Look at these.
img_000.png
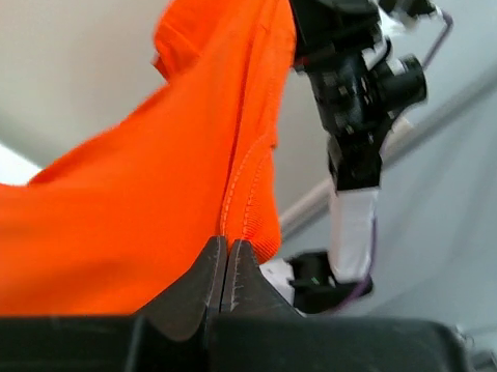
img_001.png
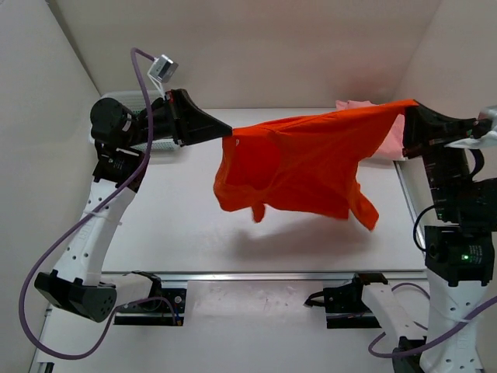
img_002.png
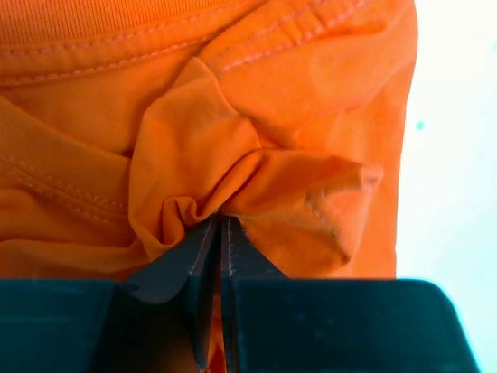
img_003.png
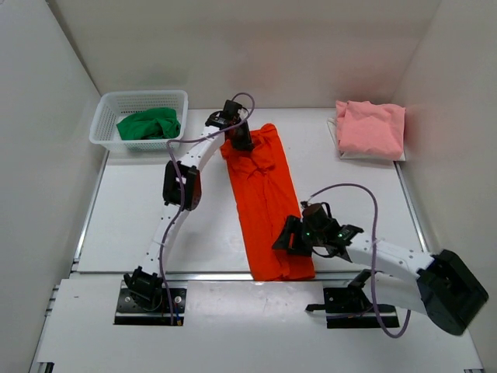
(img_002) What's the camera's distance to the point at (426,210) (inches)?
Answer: Its depth is about 9.7 inches.
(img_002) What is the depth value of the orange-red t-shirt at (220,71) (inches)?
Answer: Looks like 4.8 inches.
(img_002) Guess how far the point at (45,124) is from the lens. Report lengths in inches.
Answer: Approximately 4.2 inches.
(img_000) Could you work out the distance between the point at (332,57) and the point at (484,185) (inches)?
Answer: roughly 31.8 inches
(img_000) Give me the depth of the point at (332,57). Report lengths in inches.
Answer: Depth: 16.6 inches.
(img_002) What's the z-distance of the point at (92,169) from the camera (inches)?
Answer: Roughly 4.5 inches from the viewpoint.
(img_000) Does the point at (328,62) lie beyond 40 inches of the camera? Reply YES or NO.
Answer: NO.
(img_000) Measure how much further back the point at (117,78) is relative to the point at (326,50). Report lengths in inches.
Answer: 13.2 inches.
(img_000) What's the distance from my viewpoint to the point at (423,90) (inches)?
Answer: The point at (423,90) sits about 18.5 inches away.
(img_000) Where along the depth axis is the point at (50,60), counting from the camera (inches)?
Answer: 28.8 inches.
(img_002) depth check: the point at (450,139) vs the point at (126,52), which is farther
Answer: The point at (450,139), by depth.
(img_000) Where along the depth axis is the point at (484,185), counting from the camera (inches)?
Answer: I'd say 40.6 inches.
